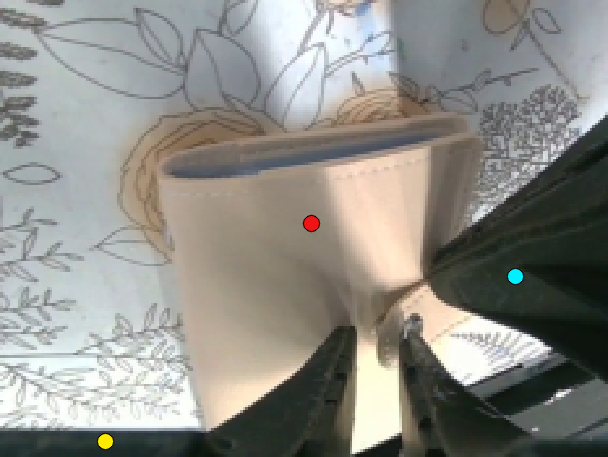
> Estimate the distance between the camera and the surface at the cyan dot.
121 millimetres
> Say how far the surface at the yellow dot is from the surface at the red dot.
93 millimetres
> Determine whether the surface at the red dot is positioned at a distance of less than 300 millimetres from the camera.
yes
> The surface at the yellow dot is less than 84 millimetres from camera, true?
yes
